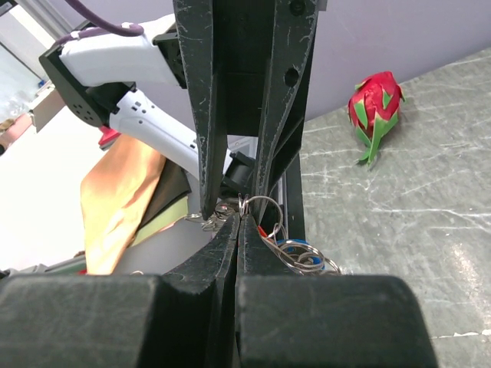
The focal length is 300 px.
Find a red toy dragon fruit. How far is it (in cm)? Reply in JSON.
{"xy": [374, 103], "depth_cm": 53.5}
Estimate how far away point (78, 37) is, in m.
0.38
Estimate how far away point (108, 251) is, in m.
0.74
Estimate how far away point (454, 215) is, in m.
0.42
